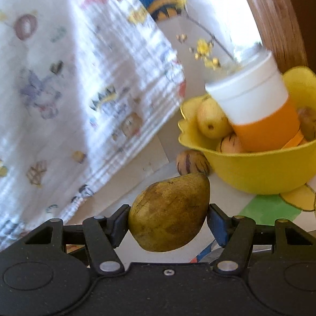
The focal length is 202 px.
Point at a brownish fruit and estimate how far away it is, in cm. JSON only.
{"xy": [169, 212], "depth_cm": 11.5}
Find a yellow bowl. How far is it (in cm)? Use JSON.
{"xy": [260, 170], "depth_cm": 17.4}
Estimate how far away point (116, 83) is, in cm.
22.0
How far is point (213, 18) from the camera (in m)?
0.28
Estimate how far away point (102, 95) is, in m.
0.22
